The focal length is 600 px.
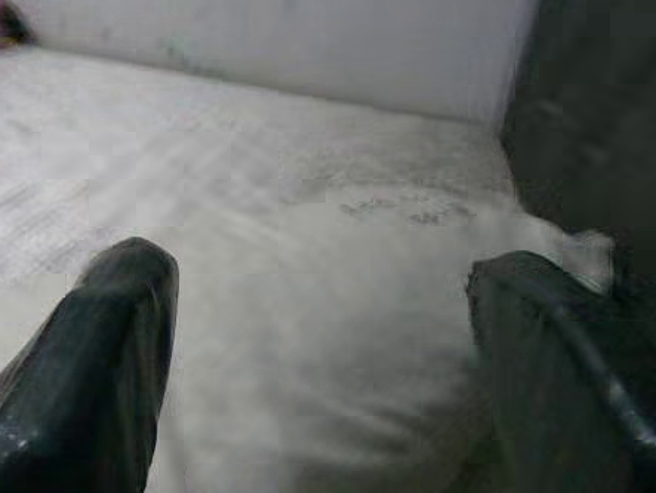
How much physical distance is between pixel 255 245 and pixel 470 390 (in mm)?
190

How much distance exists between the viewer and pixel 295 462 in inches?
12.26

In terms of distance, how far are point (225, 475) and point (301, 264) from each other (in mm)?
189

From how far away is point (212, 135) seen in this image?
1.162m

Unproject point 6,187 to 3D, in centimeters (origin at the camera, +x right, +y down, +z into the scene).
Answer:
(-46.3, -8.5, 84.2)

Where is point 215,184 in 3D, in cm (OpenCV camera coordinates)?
(-18.1, -9.9, 96.2)

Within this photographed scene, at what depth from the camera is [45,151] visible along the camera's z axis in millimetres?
976

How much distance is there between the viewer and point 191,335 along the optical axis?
0.367 metres

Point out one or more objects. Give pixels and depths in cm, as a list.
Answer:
- pillow (308, 323): 39.3 cm

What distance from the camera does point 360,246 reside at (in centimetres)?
48.7

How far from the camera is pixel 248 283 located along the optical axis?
41.9 centimetres

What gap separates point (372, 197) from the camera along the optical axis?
0.596m

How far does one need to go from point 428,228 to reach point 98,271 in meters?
0.470

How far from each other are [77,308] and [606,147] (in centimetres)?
75.0

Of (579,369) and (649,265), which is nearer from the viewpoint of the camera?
(579,369)

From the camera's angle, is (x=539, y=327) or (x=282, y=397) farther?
(x=282, y=397)

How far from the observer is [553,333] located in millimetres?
77

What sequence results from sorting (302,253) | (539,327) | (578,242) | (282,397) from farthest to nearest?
(578,242) > (302,253) > (282,397) > (539,327)
